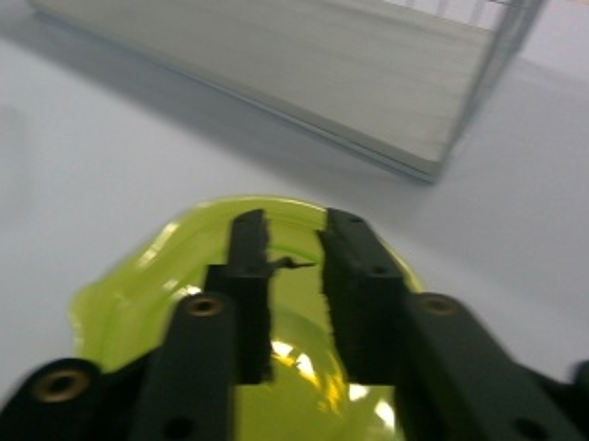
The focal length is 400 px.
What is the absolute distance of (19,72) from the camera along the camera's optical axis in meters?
0.30

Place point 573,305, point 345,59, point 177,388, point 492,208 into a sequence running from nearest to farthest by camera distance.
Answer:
point 177,388 < point 573,305 < point 492,208 < point 345,59

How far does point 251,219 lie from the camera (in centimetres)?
10.5

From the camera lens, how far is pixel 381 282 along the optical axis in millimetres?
76

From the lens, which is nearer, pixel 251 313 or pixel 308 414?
pixel 251 313

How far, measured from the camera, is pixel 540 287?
199 mm

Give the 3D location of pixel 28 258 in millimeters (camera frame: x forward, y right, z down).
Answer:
(203, -143, 20)

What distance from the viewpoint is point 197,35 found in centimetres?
30.5

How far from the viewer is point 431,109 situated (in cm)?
25.3

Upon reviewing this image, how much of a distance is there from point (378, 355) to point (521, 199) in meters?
0.19

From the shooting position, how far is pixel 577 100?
0.923 feet

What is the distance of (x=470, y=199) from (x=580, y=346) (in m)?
0.09

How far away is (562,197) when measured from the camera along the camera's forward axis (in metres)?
0.23

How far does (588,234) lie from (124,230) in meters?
0.24

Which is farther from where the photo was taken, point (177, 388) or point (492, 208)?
point (492, 208)

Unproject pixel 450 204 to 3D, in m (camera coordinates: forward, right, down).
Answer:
(0.227, 0.085, -0.009)

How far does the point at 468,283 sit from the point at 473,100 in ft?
0.28
